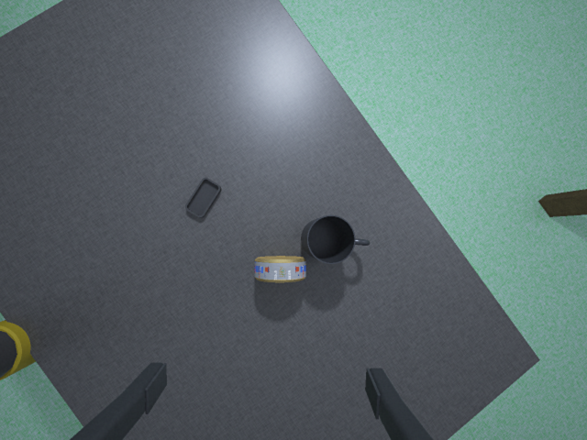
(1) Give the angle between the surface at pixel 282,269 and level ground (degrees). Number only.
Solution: 2
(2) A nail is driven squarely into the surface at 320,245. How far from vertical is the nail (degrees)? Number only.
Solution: 0
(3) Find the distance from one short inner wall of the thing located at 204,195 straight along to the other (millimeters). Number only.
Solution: 61
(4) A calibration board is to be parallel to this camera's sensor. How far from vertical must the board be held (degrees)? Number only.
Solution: 85
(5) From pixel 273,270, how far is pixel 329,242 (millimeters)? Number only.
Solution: 133
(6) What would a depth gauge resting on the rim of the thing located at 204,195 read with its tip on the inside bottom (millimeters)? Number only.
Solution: 8
